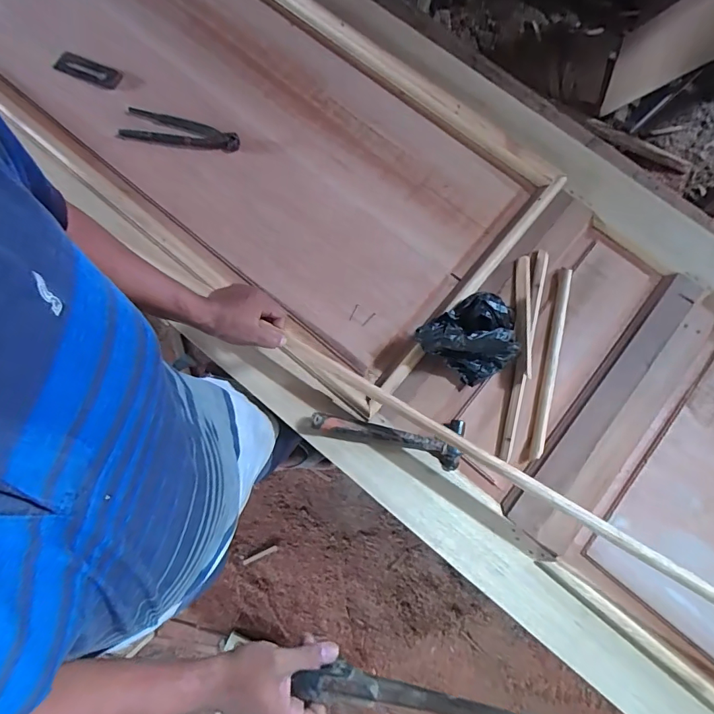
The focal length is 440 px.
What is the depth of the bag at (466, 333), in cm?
70.9
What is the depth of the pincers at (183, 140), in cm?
83.1
